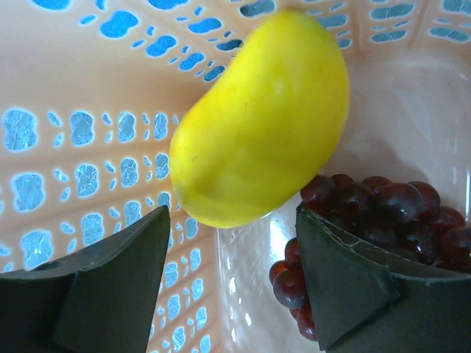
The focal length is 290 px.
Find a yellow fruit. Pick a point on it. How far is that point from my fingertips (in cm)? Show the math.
Where the fingertips would meet: at (231, 210), depth ~ 14.9 cm
Yellow fruit: at (263, 130), depth ~ 10.8 cm
Forward = object depth - fingertip depth = 10.8 - 14.9 = -4.1 cm
Right of the fingertips ~ 1.2 cm
Down from the fingertips ~ -3.4 cm
Distance = sqrt(forward**2 + right**2 + down**2) = sqrt((-4.1)**2 + 1.2**2 + (-3.4)**2) = 5.5 cm
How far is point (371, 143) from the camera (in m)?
0.154
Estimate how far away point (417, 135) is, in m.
0.144
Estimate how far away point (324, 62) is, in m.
0.104
